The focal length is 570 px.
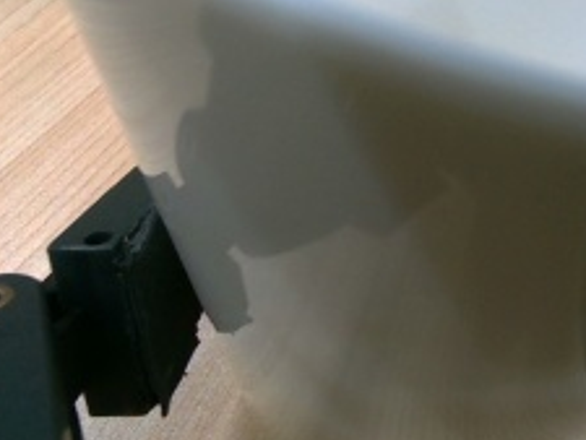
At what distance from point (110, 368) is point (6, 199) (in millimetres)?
77

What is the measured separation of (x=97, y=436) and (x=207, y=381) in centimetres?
2.0

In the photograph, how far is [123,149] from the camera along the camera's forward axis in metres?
0.150

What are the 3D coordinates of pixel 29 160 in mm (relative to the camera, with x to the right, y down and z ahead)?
(-63, -15, 149)

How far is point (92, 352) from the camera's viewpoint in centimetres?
8.2

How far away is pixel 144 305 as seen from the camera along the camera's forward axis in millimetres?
80

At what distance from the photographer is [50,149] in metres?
0.151

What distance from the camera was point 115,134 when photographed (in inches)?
6.04

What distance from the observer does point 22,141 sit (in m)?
0.152

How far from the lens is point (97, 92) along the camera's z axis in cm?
16.2

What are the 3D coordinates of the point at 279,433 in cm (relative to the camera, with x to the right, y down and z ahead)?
(-0.2, 3.5, 9.6)

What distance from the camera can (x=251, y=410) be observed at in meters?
0.110

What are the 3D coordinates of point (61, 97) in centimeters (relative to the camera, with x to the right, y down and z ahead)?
(-6.0, -3.3, 16.1)

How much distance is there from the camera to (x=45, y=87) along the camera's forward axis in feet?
0.535
